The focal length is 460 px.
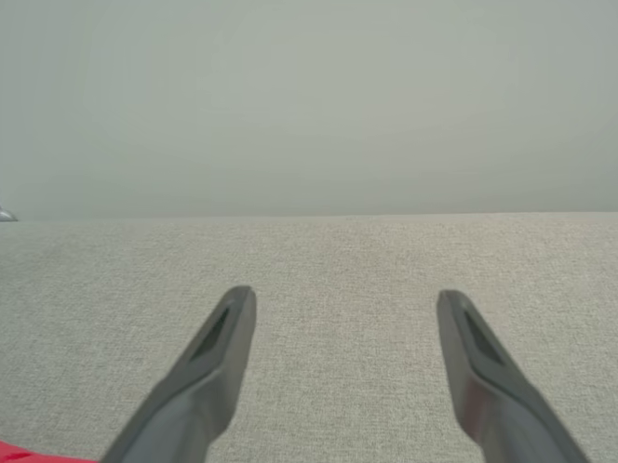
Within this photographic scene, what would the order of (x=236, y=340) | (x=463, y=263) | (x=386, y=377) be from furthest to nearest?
(x=463, y=263) > (x=386, y=377) > (x=236, y=340)

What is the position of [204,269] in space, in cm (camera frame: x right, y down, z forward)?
(-9.4, 3.5, 41.4)

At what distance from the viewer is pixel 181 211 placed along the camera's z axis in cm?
79.8

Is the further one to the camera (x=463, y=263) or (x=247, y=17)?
(x=247, y=17)

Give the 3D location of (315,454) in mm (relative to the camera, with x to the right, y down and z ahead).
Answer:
(4, 124, 248)

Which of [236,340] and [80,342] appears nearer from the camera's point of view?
[236,340]

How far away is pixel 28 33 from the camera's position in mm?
675

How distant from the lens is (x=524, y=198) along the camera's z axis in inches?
26.06

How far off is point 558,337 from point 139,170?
67.0 centimetres

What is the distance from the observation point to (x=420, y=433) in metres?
0.252

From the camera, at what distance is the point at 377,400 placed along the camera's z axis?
273 mm

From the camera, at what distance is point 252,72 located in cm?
64.0

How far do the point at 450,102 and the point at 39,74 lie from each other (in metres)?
0.602

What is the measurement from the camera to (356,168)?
0.688 meters

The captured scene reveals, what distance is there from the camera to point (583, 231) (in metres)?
0.427

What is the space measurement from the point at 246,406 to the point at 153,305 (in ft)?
0.449

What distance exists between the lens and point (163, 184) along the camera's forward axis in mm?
774

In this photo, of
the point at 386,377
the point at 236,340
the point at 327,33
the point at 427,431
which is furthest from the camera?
the point at 327,33

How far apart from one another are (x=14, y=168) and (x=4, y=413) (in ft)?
2.153

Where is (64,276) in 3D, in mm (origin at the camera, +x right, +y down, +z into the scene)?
(-224, 42, 426)

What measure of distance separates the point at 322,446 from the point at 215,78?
1.778 ft

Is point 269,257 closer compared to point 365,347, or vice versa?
point 365,347

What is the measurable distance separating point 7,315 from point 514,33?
1.995ft
